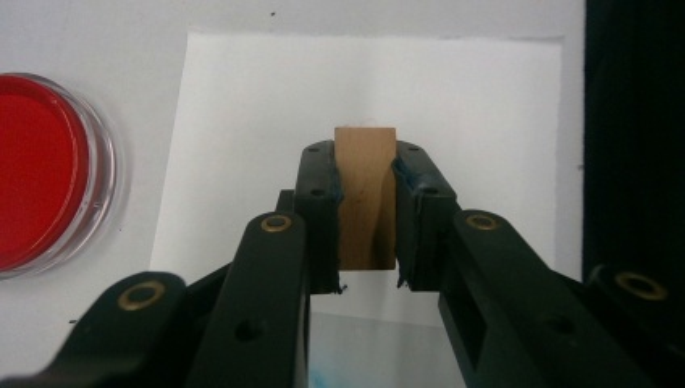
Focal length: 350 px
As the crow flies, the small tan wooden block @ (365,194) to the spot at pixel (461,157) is 2.0 inches.
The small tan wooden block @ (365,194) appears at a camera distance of 3.8 inches.
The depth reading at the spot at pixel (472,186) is 5.0 inches.
